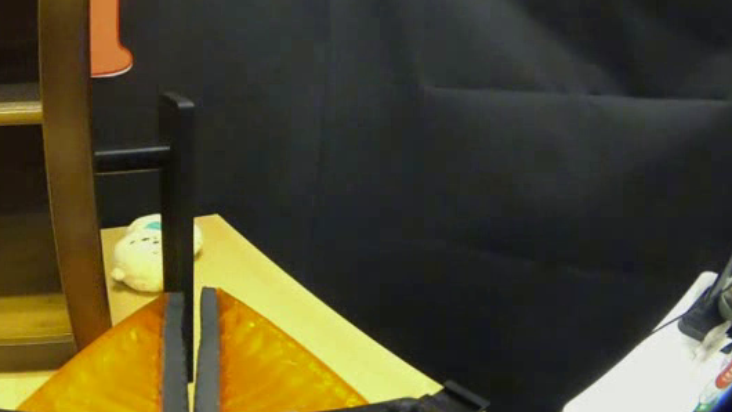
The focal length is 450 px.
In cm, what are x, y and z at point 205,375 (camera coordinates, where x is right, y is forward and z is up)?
(-3.3, 9.6, -4.8)

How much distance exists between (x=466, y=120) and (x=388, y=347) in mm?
721

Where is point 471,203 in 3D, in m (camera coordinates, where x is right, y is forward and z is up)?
(0.245, 1.012, -0.005)

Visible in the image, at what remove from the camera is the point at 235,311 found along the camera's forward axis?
130 mm

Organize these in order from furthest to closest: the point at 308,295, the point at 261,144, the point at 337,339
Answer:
the point at 261,144 > the point at 308,295 > the point at 337,339

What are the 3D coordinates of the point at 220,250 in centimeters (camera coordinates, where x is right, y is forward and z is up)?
(-31.1, 94.6, -11.8)

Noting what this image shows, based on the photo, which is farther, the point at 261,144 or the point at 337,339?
the point at 261,144

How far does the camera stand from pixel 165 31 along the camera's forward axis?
0.839 metres

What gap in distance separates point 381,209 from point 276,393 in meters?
1.072

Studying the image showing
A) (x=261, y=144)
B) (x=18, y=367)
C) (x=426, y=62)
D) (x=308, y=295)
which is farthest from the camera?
(x=261, y=144)

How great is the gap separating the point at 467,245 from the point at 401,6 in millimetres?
643

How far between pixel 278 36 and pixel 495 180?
655mm

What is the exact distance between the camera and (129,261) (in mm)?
698

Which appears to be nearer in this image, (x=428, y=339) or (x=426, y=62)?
(x=426, y=62)

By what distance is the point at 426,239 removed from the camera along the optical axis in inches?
43.52

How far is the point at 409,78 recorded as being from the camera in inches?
40.16

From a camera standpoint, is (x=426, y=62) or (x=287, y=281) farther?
(x=426, y=62)

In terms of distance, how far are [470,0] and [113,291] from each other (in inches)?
37.95

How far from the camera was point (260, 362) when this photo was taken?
0.107 meters

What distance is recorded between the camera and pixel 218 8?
0.898 metres

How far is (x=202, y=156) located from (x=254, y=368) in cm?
101.9

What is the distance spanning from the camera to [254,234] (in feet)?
4.001

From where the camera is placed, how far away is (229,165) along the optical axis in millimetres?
1090
